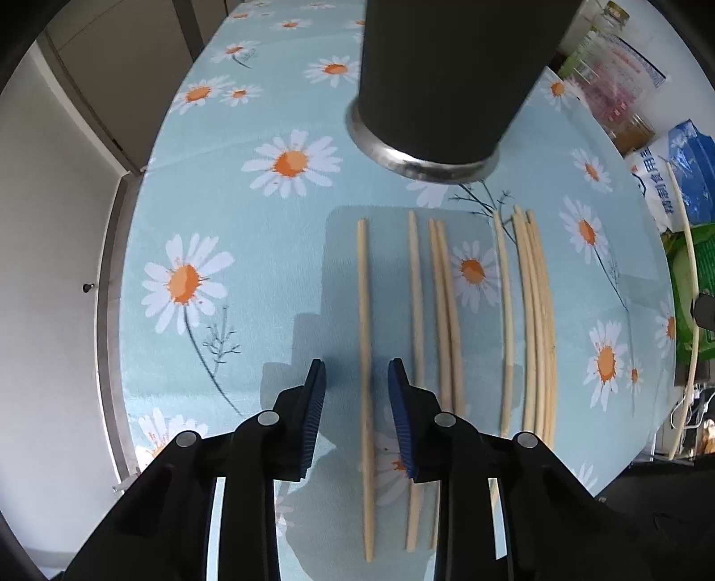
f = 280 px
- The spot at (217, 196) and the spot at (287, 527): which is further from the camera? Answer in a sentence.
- Of the spot at (217, 196) and the spot at (287, 527), the one with the larger depth is the spot at (217, 196).
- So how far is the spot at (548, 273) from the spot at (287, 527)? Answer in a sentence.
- As the crow flies, the spot at (548, 273) to the spot at (287, 527) is 22.0 cm.
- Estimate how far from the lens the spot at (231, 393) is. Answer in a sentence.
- The spot at (231, 393) appears at a camera distance of 12.4 cm.
